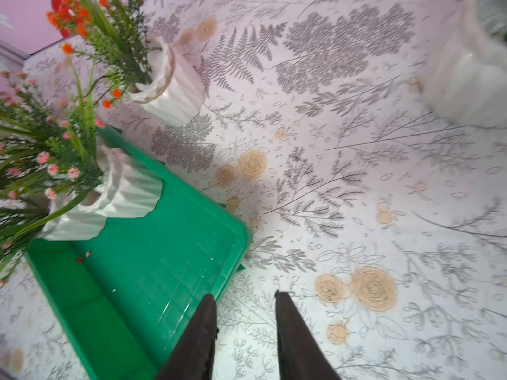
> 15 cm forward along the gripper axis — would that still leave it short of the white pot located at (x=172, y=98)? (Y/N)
Y
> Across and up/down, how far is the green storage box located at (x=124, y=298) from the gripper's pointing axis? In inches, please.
Left by 7.4 in, then down by 8.0 in
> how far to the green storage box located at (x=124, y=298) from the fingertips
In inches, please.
12.6 in
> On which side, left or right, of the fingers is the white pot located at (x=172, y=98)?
Left
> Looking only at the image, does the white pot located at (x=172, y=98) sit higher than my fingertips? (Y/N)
Y
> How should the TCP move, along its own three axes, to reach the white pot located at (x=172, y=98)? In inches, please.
Left by 3.9 in, then up by 2.3 in, then forward by 9.5 in
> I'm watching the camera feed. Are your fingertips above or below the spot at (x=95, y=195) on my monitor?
Below
